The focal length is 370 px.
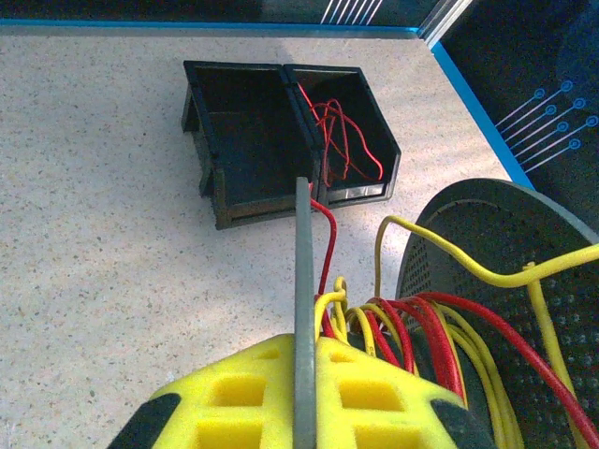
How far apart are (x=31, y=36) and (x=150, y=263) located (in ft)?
1.014

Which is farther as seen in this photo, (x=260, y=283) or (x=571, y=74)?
(x=571, y=74)

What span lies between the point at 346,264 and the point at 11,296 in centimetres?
34.2

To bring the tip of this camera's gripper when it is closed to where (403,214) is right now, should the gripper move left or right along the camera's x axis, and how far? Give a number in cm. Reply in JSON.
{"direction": "right", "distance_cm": 15.1}

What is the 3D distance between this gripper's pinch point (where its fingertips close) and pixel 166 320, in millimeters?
298

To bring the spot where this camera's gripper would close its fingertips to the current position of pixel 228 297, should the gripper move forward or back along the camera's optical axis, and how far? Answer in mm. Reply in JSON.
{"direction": "forward", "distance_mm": 292}

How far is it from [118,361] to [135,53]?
1.228ft

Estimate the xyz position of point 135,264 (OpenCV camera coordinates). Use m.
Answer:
(-0.164, 0.040, 0.363)

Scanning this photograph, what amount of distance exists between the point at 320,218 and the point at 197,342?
0.211 meters

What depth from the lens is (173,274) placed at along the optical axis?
37.4cm

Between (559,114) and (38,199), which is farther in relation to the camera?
(559,114)

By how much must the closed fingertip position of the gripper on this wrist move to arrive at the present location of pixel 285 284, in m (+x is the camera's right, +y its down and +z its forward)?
(-0.017, 0.035, 0.323)

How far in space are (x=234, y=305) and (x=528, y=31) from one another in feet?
2.281

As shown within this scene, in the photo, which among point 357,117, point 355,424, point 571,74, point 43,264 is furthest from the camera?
point 571,74

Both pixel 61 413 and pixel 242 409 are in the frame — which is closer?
pixel 242 409

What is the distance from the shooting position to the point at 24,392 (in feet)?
0.959

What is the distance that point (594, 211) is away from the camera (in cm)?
63.0

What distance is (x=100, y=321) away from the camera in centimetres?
33.2

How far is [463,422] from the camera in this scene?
0.057 meters

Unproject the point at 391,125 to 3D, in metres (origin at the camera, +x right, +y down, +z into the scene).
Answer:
(0.152, -0.162, 0.600)

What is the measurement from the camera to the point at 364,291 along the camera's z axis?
452 mm

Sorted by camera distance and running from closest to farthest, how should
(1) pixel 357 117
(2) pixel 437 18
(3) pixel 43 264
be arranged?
(3) pixel 43 264
(1) pixel 357 117
(2) pixel 437 18

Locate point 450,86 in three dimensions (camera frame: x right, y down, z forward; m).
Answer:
(0.300, -0.273, 0.719)

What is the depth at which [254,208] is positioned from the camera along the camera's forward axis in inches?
15.58

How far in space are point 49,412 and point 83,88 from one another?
1.109 feet

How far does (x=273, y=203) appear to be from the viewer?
1.331ft

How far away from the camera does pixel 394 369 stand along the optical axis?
0.240 feet
